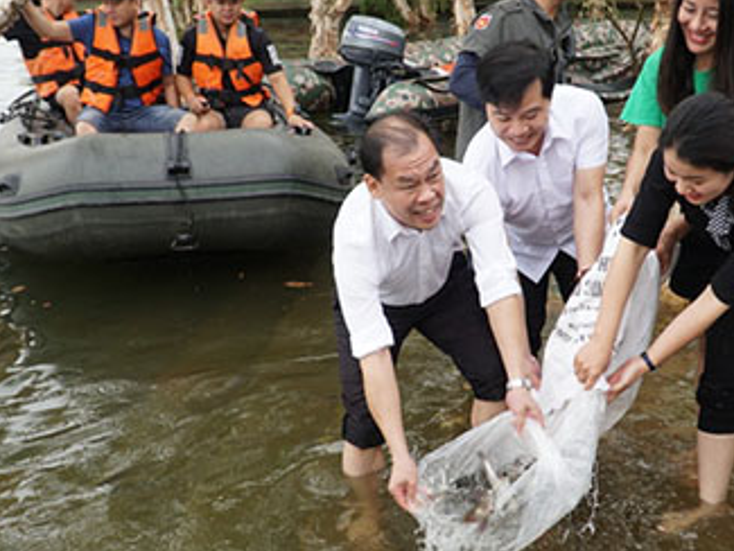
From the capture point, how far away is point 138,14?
6.69 m

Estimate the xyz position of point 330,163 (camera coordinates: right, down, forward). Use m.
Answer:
(-0.23, -0.73, 6.44)

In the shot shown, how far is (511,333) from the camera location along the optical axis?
3.01 metres

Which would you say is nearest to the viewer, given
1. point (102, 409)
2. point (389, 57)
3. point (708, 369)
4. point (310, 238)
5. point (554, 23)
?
point (708, 369)

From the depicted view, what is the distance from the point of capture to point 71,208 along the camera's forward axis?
594cm

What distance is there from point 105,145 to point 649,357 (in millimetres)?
4142

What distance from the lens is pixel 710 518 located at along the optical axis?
10.6ft

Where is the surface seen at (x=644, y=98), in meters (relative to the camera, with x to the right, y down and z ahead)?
(0.95, -0.61, 3.28)

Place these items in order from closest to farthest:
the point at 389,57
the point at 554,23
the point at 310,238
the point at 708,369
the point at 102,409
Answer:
the point at 708,369, the point at 554,23, the point at 102,409, the point at 310,238, the point at 389,57

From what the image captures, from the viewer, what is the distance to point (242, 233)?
616 cm

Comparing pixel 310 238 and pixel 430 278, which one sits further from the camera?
pixel 310 238

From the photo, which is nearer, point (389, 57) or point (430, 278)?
point (430, 278)

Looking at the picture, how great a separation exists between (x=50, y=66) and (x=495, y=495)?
5481 mm

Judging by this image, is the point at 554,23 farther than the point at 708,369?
Yes

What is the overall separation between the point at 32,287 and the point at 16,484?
2739mm

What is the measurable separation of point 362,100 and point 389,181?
7328 mm

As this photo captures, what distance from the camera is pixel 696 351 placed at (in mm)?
4669

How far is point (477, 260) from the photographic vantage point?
306 centimetres

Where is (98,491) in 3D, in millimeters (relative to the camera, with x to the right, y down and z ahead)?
(-1054, 851, 3892)

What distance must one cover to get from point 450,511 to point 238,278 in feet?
12.4

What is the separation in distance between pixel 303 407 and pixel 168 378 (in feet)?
2.89

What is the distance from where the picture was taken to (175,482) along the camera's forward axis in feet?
12.8

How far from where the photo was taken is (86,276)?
6673mm
